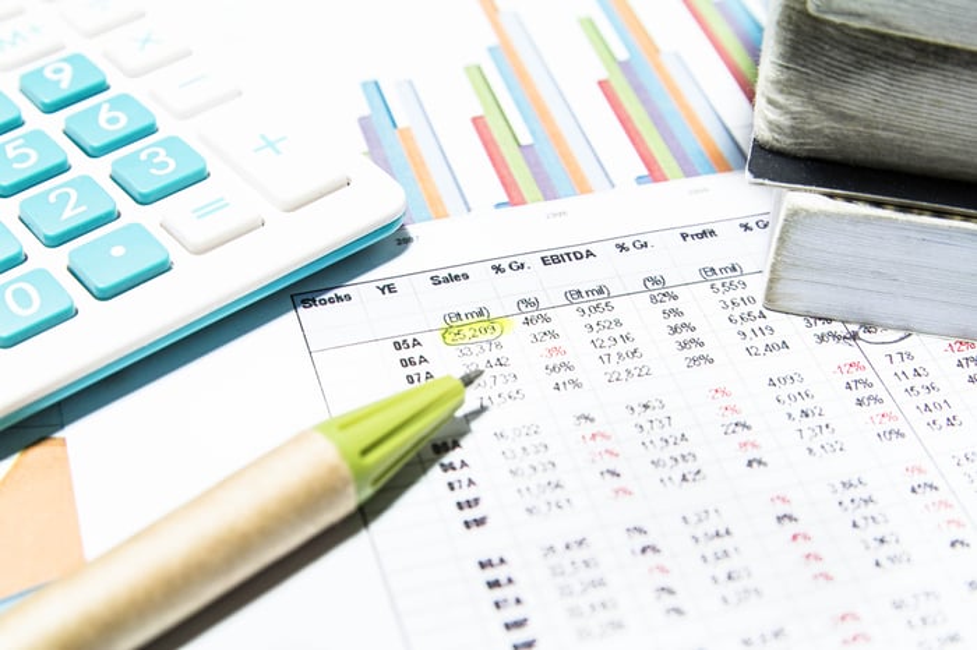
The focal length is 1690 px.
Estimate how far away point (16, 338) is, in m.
0.256
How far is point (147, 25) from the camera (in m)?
0.306
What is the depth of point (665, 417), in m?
0.262
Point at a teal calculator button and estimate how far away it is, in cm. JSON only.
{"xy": [119, 261], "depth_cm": 26.6}
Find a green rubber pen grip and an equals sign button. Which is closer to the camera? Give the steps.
Green rubber pen grip: at (391, 430), depth ≈ 24.3 cm
Equals sign button: at (211, 223), depth ≈ 27.2 cm
Comparison: 24.3 < 27.2
Answer: green rubber pen grip
